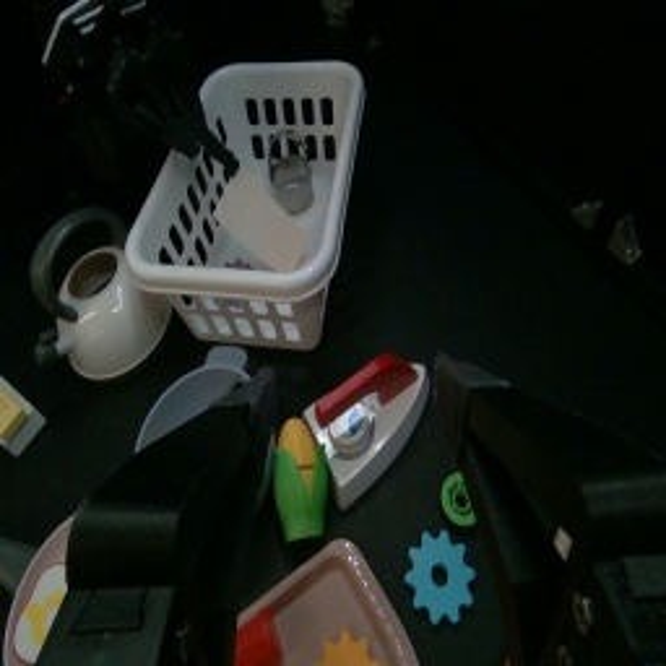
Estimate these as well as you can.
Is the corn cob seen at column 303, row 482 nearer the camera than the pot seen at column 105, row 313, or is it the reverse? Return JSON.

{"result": "corn cob"}

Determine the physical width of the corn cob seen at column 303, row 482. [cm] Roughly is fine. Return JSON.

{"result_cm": 4}

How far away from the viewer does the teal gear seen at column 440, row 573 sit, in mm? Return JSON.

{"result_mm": 315}

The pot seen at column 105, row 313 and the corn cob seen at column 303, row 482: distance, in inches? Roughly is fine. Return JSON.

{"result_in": 9}

